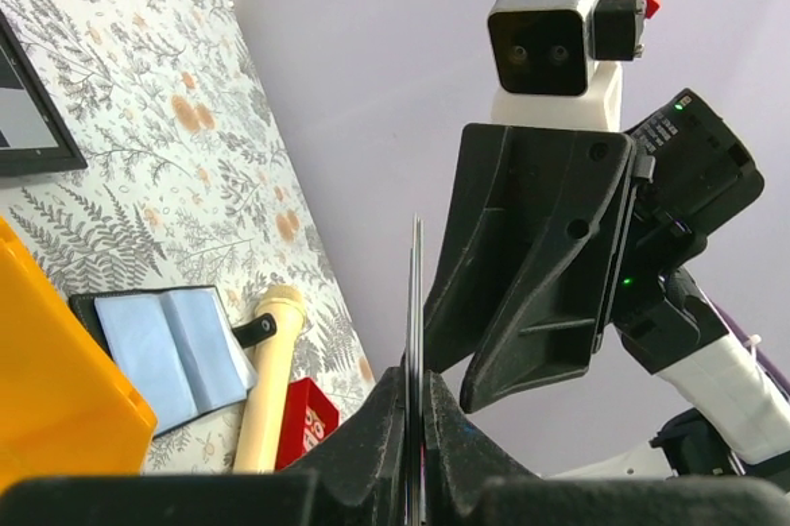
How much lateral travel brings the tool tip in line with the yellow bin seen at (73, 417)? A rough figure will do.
For the yellow bin seen at (73, 417): 16 cm to the left.
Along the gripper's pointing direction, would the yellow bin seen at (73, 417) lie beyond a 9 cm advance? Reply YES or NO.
NO.
